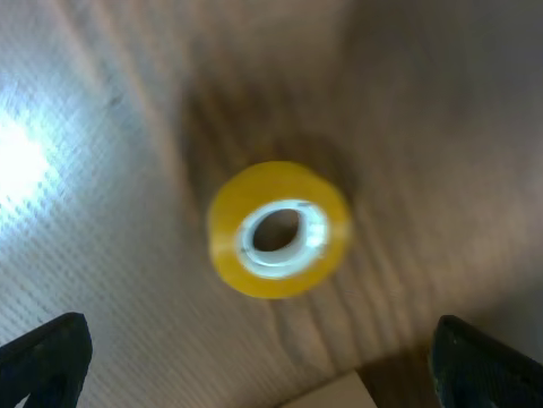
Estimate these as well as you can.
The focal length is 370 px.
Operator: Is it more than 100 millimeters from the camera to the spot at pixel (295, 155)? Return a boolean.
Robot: True
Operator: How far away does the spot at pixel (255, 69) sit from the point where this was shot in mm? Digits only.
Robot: 135
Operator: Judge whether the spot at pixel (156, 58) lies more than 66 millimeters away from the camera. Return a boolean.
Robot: True
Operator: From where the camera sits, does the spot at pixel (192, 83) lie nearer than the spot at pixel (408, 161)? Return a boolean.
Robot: True
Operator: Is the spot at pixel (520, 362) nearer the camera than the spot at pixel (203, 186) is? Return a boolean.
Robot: True
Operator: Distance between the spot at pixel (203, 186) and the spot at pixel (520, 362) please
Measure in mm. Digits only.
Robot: 113
